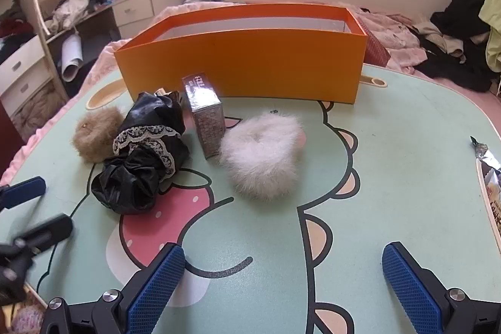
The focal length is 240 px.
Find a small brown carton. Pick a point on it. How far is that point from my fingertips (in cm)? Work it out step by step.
Where the fingertips would meet: pixel (284, 245), depth ≈ 12.9 cm
Small brown carton: pixel (208, 113), depth ≈ 13.7 cm
Ahead = object depth - fingertip depth = 13.7 - 12.9 = 0.8 cm
Right of the fingertips ≈ -4.7 cm
Down from the fingertips ≈ -7.7 cm
Distance = √(ahead² + right² + down²) = √(0.8² + (-4.7)² + (-7.7)²) = 9.1 cm
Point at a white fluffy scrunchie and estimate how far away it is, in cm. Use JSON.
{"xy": [263, 157], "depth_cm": 12.2}
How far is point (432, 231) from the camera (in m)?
0.123
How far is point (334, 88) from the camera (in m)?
0.190
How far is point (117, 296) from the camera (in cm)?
6.2
